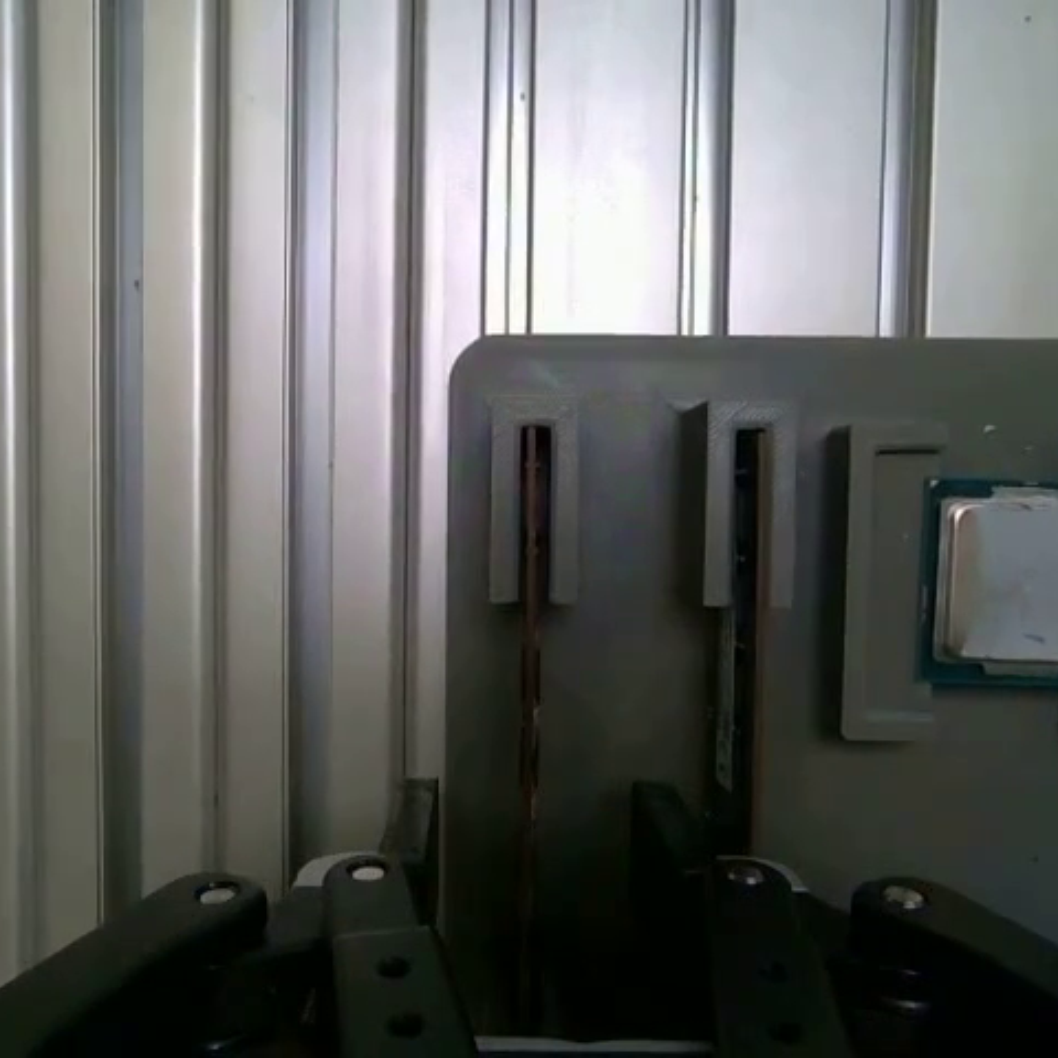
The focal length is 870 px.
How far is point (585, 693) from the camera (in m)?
0.170
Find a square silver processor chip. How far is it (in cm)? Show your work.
Pixel: (1030, 556)
Endpoints: (1024, 672), (1033, 490)
Size in the image = sqrt((1033 - 1024)**2 + (672 - 490)**2) = 182 px
Real size ~ 3.3 cm
Distance = focal length * real size / size in the image = 870 * 3.3 / 182 = 15.8 cm
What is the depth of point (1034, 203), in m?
0.168
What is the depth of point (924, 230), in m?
0.170
